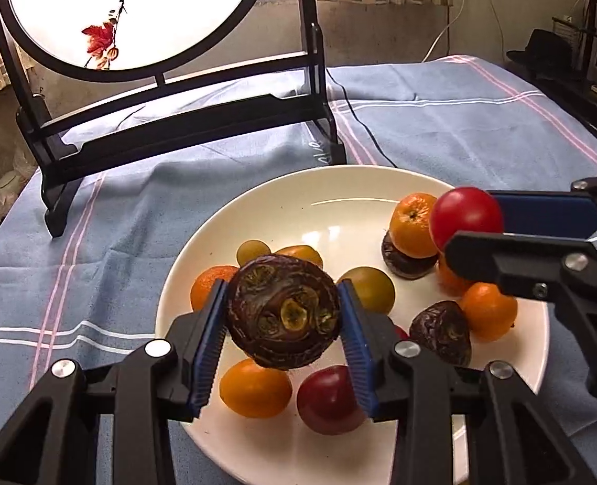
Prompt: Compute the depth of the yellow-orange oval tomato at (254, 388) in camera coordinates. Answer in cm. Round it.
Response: 15 cm

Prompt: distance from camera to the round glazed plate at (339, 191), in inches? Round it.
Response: 11 in

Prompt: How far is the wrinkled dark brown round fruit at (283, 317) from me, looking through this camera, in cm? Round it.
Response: 10 cm

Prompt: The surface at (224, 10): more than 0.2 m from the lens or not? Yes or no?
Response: Yes

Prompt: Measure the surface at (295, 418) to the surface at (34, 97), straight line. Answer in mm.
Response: 417 mm

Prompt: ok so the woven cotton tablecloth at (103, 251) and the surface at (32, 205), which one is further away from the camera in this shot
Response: The surface at (32, 205)

